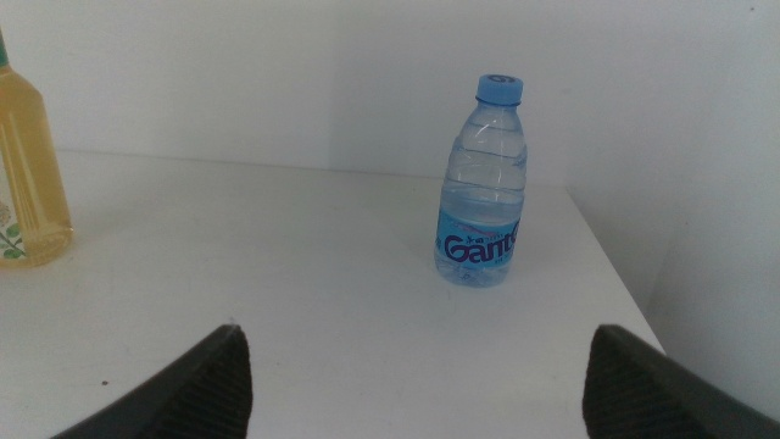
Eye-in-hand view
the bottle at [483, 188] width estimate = 0.059 meters
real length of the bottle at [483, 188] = 0.163 meters
